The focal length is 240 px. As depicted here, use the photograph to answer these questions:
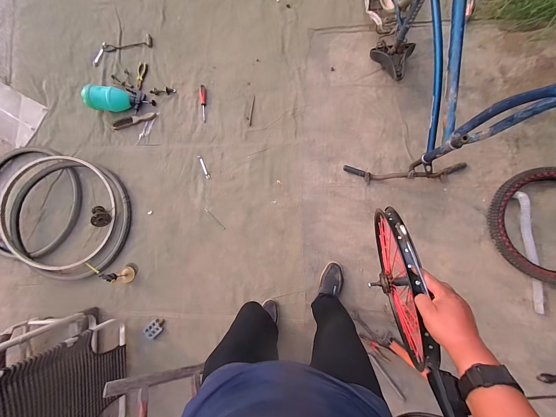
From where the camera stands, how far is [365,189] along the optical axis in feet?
3.840

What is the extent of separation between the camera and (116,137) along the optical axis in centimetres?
129.9

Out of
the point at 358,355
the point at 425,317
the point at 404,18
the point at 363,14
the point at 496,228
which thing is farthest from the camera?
the point at 363,14

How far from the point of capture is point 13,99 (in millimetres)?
1353

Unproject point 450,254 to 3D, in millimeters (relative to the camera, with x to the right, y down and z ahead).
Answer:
(795, 214, 1101)

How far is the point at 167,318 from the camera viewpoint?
1.206m

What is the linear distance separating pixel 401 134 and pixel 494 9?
2.454 feet

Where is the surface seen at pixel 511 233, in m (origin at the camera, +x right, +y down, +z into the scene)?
(1.087, 0.118, 1.113)

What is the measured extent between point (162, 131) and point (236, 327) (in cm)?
108.8

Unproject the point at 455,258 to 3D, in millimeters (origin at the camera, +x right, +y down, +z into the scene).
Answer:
(814, 229, 1096)

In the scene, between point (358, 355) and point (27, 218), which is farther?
point (27, 218)

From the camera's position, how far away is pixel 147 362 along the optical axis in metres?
1.148

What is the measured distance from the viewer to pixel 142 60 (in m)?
1.289

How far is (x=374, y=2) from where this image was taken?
1162mm

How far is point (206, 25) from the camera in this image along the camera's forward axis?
1279mm

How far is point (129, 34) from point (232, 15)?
1.862 feet

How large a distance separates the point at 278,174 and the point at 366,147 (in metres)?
0.440

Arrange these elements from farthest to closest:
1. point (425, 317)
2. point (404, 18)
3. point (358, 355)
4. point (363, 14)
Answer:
point (363, 14) → point (404, 18) → point (358, 355) → point (425, 317)

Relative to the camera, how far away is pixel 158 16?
1.294m

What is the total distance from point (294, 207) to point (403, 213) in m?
0.525

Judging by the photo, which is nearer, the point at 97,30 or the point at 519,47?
the point at 519,47

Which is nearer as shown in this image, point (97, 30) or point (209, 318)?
point (209, 318)

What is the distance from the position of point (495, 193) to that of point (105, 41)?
6.910ft
